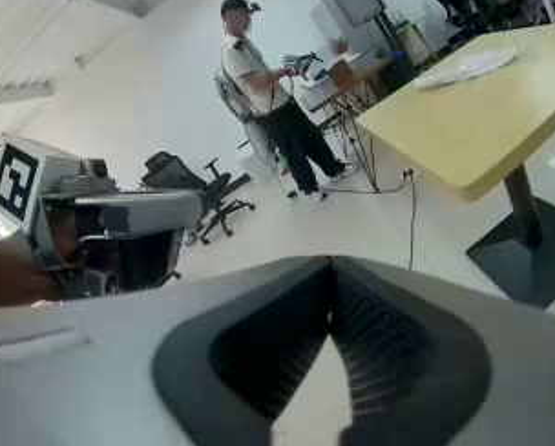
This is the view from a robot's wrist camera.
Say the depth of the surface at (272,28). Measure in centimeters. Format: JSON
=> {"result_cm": 298.8}
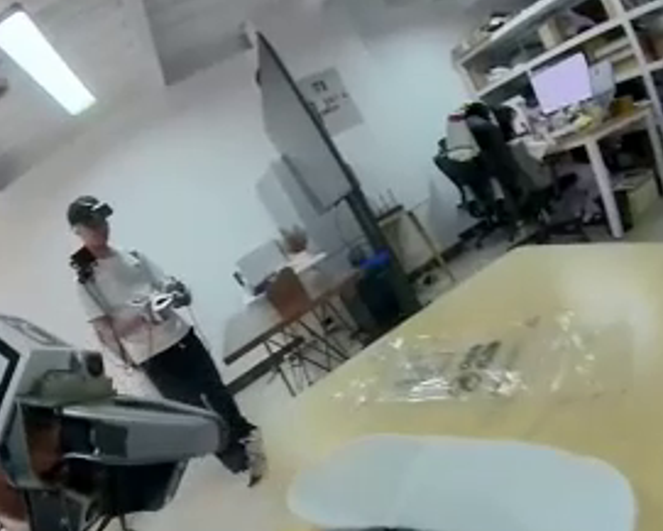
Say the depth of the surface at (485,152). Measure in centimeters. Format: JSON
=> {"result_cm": 246.1}
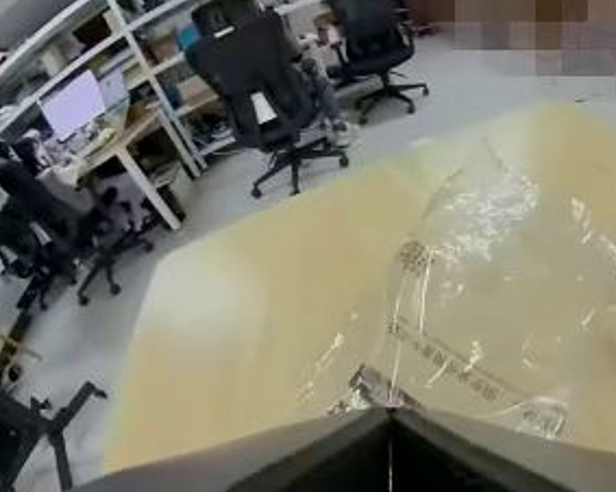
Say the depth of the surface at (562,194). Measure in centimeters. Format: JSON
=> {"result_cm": 23.8}
